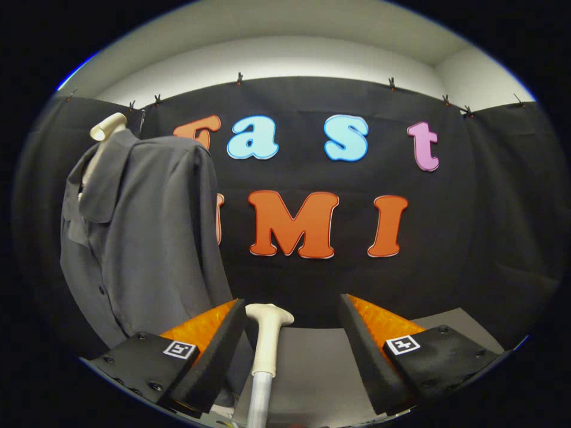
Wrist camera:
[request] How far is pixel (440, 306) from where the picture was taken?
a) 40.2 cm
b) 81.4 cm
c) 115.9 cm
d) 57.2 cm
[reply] b
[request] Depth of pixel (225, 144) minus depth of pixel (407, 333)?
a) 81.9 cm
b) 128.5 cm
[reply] a
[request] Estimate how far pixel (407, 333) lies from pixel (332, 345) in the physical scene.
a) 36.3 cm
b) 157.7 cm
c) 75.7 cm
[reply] a
